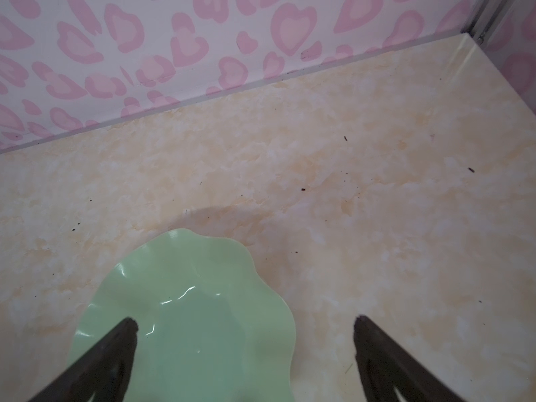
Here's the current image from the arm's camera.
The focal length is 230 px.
Looking at the image, is the fruit bowl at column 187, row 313 situated on the gripper's left or right? Format: JSON Answer: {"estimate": "left"}
Forward gap along the approach axis between gripper tips and the fruit bowl? Give it in cm. Format: JSON Answer: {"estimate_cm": 12.3}
